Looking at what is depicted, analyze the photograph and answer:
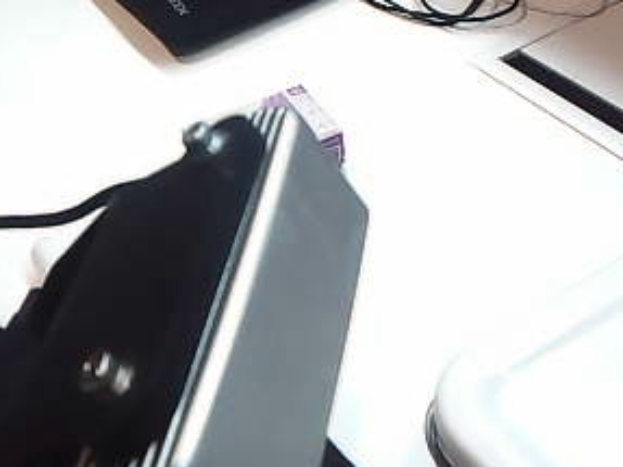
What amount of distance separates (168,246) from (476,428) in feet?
0.334

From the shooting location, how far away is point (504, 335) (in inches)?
9.26

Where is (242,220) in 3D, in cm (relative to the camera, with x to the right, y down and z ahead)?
(-1.0, -0.2, 13.7)

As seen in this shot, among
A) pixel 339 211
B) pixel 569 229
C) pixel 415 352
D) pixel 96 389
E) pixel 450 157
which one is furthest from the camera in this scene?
pixel 450 157

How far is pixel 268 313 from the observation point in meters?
0.130

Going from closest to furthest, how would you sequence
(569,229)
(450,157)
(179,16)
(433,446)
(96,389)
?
1. (96,389)
2. (433,446)
3. (569,229)
4. (450,157)
5. (179,16)

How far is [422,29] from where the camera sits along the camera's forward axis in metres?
0.628

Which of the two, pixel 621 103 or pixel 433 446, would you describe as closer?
pixel 433 446

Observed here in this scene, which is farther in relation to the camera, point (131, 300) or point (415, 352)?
point (415, 352)

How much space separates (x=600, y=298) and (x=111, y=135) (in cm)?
40.2

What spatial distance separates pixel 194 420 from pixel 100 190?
0.448 meters

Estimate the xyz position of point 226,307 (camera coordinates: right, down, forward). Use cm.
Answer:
(-1.1, 0.9, 12.6)

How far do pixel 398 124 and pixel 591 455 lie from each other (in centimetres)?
36.3

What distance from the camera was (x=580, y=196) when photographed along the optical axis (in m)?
0.499

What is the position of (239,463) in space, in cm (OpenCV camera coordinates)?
(-0.9, 2.8, 12.1)

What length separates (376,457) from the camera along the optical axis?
1.330 ft

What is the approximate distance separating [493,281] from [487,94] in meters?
0.145

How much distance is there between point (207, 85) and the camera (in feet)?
2.011

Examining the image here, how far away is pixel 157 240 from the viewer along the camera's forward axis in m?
0.146

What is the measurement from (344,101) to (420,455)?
0.244 m

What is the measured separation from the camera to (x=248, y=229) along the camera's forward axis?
134mm

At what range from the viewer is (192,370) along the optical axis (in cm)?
12.2

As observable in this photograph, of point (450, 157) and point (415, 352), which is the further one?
point (450, 157)
